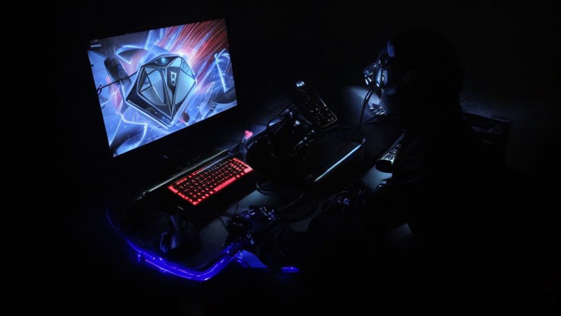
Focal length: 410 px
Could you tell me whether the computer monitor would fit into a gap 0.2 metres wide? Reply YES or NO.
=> NO
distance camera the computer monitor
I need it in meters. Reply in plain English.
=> Roughly 1.47 metres.
